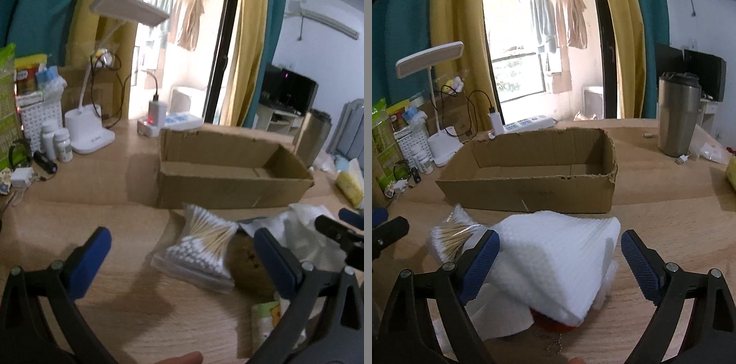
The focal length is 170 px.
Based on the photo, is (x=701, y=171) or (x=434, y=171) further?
(x=434, y=171)

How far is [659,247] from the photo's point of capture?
0.163 meters

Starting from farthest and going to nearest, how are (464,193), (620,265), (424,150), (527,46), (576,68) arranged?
(576,68), (527,46), (424,150), (464,193), (620,265)

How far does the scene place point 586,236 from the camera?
0.129 metres

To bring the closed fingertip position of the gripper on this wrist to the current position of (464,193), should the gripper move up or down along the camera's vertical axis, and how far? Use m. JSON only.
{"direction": "up", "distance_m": 0.022}

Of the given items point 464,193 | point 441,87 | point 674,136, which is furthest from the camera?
point 441,87

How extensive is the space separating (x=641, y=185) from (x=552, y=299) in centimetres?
22.5

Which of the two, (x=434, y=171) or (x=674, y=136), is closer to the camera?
(x=674, y=136)

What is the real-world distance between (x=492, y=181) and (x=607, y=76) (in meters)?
1.204

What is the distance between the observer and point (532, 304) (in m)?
0.084

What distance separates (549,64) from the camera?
201.5 cm

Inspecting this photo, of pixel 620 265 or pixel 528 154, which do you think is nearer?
pixel 620 265

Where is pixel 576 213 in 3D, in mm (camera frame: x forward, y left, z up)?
(225, -30, -41)

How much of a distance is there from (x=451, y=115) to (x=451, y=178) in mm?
319

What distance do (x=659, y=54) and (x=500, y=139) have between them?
1.504 metres

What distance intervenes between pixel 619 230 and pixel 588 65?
257.6cm

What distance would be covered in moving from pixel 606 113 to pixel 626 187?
3.748ft

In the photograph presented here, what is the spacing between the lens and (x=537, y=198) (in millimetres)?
211

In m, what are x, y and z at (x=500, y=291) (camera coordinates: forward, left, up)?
(0.094, 0.037, -0.073)

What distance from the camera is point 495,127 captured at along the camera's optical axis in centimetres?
41.4

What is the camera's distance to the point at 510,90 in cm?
209.7

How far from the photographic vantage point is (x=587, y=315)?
4.90 inches

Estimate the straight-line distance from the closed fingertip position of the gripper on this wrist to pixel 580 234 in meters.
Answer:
0.016

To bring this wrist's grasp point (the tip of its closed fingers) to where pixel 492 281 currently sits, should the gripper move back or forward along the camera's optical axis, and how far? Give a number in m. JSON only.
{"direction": "back", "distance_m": 0.032}

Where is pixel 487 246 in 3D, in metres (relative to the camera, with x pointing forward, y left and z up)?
(0.090, 0.039, -0.037)

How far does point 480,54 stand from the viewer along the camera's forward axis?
0.445 meters

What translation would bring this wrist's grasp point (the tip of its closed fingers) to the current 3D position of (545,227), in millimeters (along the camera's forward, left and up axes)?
(4, 12, 2)
